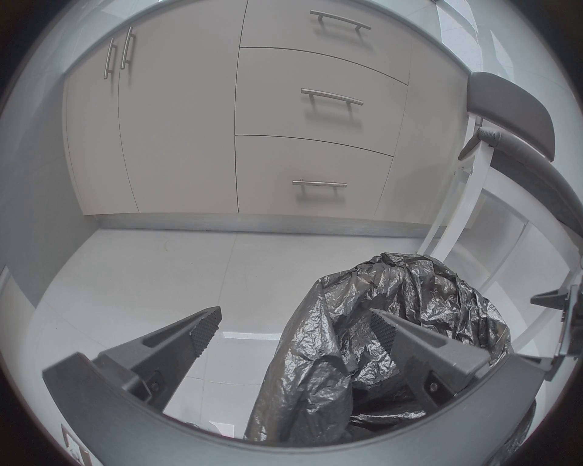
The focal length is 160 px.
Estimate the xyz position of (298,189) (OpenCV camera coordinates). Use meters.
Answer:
(0.022, -0.124, 0.436)

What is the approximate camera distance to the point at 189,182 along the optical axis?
38.9 cm

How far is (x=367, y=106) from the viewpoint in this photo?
31.1 cm

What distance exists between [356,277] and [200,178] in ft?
1.472

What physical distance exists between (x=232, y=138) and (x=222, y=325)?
436 millimetres

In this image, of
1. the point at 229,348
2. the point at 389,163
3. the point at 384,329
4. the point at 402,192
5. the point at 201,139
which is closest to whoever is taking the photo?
the point at 384,329

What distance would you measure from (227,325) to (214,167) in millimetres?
387

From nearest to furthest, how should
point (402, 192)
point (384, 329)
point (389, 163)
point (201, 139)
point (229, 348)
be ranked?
point (384, 329) → point (229, 348) → point (201, 139) → point (389, 163) → point (402, 192)

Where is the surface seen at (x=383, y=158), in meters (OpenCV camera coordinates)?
(0.272, -0.219, 0.397)

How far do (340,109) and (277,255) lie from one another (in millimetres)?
445

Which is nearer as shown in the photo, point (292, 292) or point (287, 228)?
point (292, 292)

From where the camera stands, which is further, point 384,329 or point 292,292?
point 292,292

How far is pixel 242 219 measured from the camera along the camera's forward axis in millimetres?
534

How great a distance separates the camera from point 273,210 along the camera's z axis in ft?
1.533

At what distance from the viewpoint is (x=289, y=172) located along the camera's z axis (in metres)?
0.406

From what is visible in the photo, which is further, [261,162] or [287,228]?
[287,228]

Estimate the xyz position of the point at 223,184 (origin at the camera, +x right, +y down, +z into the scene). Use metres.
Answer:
(-0.186, -0.135, 0.406)

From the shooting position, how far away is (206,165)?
1.214ft

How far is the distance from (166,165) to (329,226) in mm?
569

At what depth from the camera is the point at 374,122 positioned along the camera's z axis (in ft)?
1.104

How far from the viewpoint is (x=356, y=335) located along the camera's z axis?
0.108m

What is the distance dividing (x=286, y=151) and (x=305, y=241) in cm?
30.9

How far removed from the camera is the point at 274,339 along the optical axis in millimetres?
281
